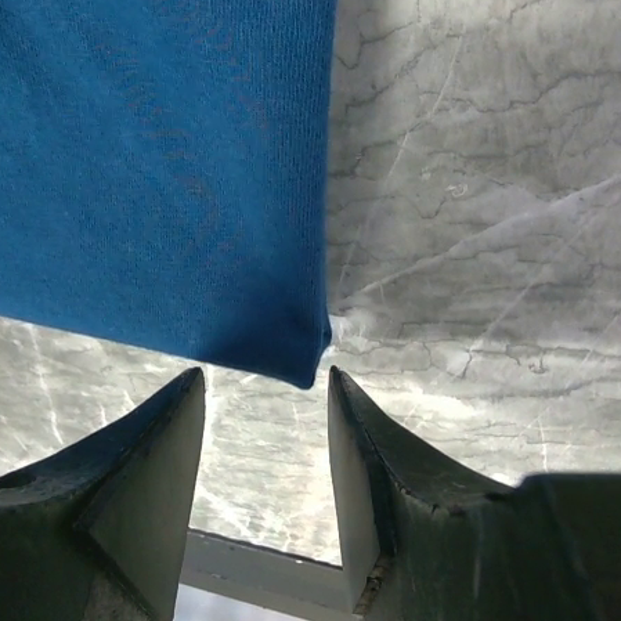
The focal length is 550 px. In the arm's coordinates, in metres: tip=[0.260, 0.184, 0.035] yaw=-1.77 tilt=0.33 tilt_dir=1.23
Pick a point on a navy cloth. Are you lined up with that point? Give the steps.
Navy cloth: pixel (89, 158)
Where the gripper would land: (292, 319)
Gap right in the picture: about -0.043 m
Gap up in the picture: about 0.057 m
Picture right, in the arm's axes = (cos(yaw), sin(yaw)) = (cos(-1.77), sin(-1.77)) = (-0.198, -0.980)
Picture up, in the arm's axes = (-sin(yaw), cos(yaw)) = (0.980, -0.198)
Move = gap right * picture right + gap up * picture up = -0.043 * (-0.198, -0.980) + 0.057 * (0.980, -0.198) = (0.064, 0.031) m
Goal = tip + move = (0.260, 0.184) + (0.064, 0.031) = (0.324, 0.215) m
Distance to move = sqrt(0.064^2 + 0.031^2) = 0.071 m
Lined up (within 0.02 m)? 0.071 >= 0.02, so no
